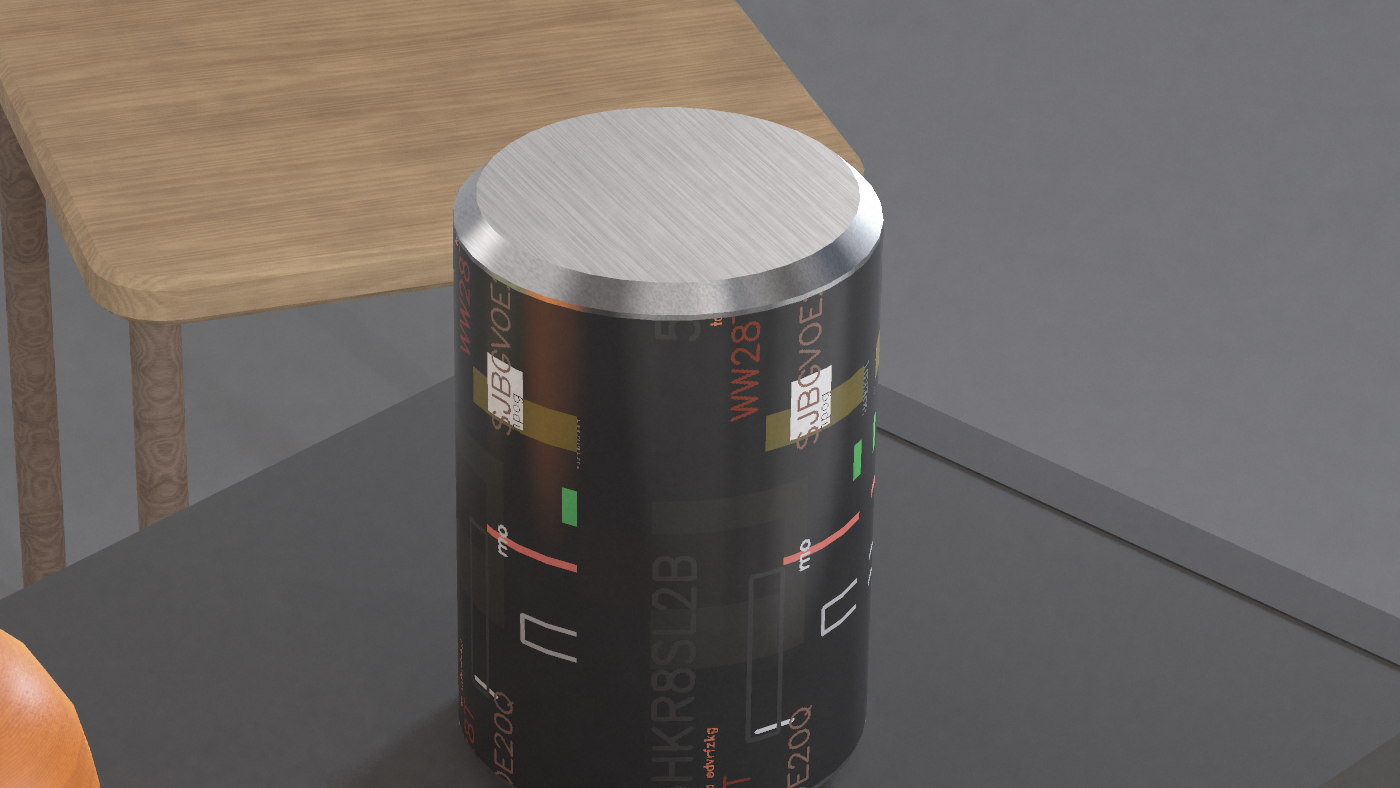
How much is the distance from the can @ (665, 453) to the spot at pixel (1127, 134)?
About 3.06 m.
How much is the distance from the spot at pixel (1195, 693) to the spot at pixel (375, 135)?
About 1.93 m.
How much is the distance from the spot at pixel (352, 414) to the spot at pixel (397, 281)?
About 0.77 m.
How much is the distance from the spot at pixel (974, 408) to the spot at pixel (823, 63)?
About 0.56 m.
